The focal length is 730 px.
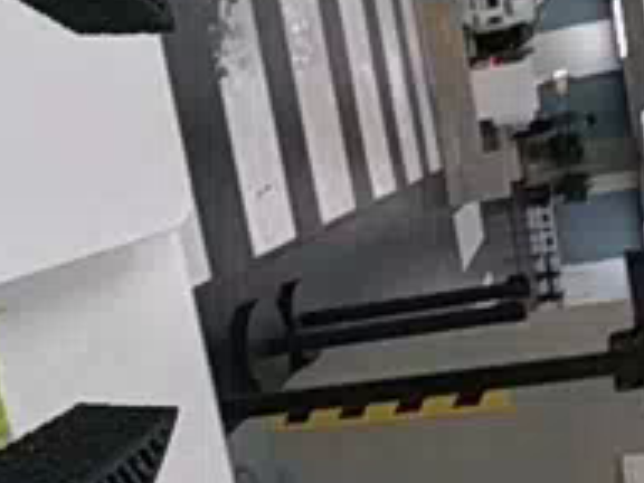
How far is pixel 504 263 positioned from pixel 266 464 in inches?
326.80

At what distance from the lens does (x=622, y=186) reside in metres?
13.46

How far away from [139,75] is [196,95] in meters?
1.76

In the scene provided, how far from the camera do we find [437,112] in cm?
656.4

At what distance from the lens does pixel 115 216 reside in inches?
21.85

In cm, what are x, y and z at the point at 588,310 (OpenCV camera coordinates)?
(107.3, 27.9, 282.1)

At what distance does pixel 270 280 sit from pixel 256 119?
593 mm

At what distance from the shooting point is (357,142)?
3.90 meters

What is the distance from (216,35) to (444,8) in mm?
5247

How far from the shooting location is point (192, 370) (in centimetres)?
70.0

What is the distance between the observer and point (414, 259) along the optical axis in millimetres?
4833

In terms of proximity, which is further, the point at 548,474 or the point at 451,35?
the point at 451,35

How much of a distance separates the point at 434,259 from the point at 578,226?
30.634 feet

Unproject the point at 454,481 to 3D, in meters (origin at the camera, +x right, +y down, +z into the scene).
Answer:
(0.418, 0.749, 2.262)

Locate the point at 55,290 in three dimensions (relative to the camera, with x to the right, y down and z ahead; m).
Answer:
(-0.189, 0.034, 0.563)

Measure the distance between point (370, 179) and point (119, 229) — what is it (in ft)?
11.61

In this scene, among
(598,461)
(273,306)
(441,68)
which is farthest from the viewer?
(441,68)

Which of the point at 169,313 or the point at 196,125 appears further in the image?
the point at 196,125

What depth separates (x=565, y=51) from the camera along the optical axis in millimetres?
13609

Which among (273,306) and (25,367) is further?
(273,306)

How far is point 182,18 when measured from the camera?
2.29 m

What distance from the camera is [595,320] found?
267.8 centimetres

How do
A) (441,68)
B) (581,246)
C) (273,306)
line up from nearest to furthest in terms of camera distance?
(273,306) → (441,68) → (581,246)
